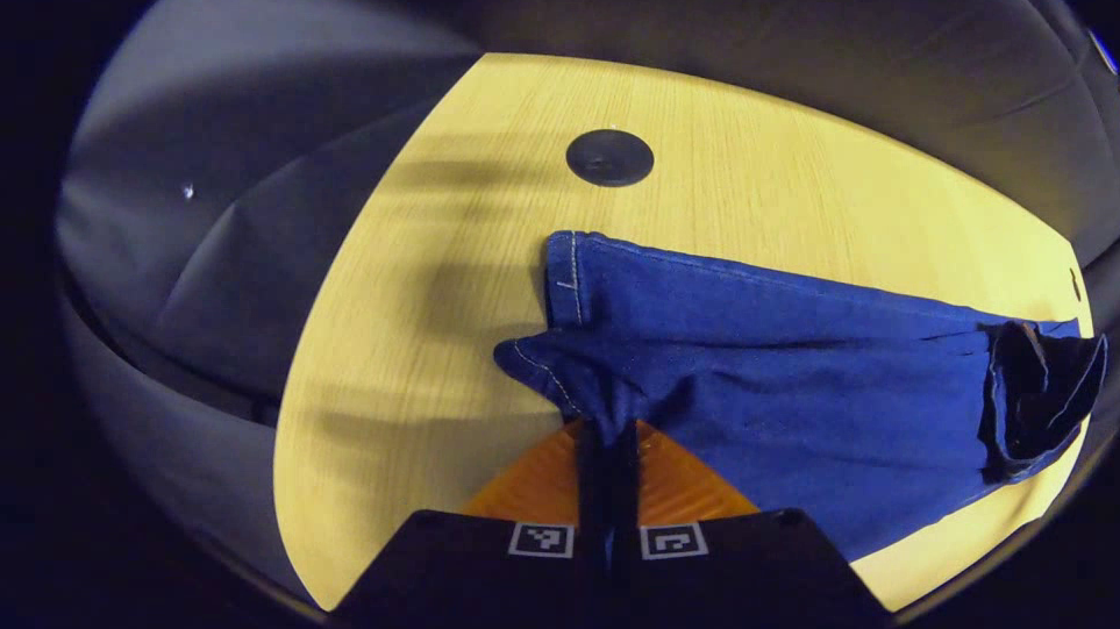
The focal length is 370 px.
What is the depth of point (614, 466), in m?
0.105
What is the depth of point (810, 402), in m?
0.147
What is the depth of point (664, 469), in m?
0.098
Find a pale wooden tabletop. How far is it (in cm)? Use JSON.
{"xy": [798, 185], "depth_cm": 23.4}
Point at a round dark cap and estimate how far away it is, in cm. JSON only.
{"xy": [611, 158], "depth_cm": 23.3}
